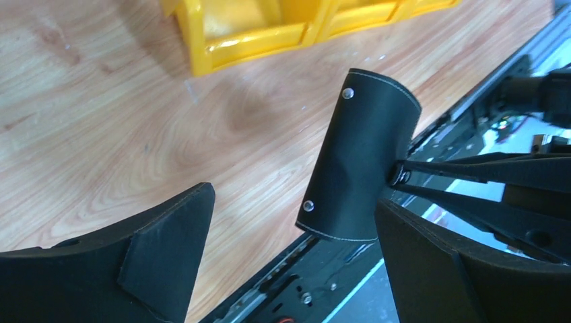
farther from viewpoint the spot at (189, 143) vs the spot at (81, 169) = The spot at (189, 143)
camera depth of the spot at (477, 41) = 0.475 metres
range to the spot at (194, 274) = 0.131 metres
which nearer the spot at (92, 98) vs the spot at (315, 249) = The spot at (92, 98)
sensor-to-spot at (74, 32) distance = 0.210 metres
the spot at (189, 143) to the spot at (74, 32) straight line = 0.117 metres
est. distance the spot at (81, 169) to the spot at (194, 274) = 0.165 metres
